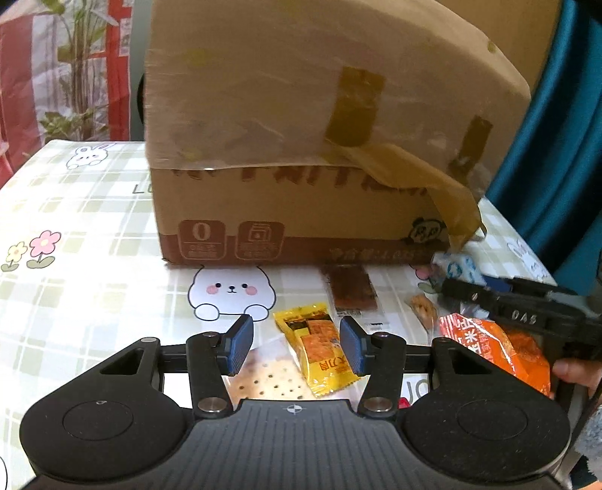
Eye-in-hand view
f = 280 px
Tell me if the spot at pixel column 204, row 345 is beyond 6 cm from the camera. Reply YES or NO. YES
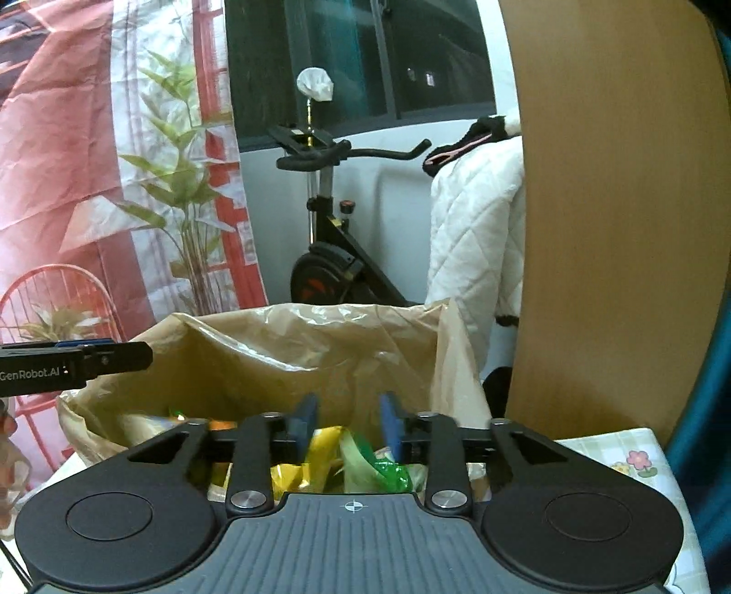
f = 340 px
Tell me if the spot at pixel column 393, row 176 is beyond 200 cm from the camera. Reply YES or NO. NO
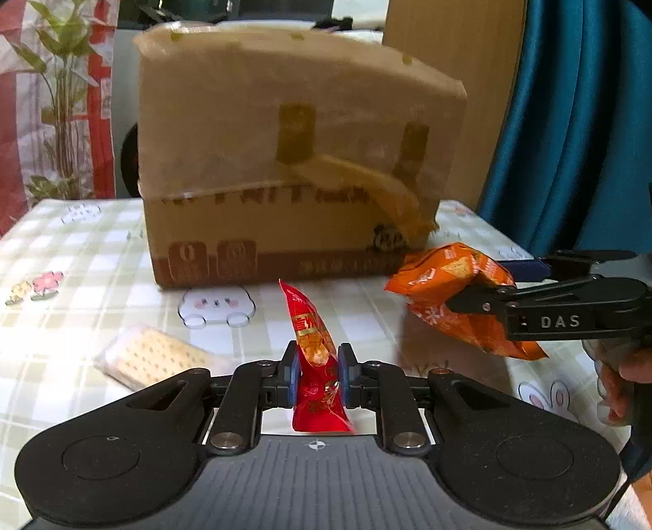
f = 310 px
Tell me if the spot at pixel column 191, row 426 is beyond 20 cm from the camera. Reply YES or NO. NO
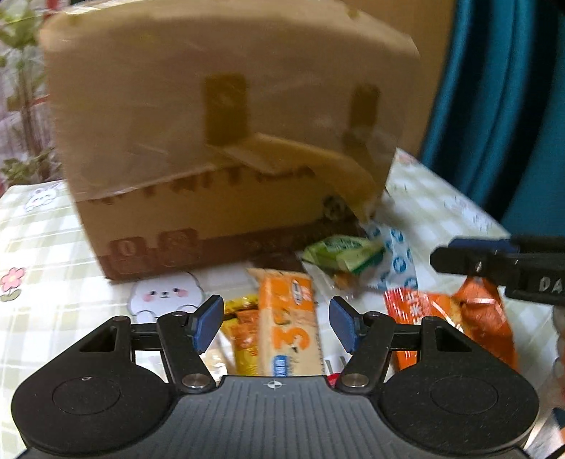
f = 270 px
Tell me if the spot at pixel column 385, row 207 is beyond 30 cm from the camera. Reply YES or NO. YES
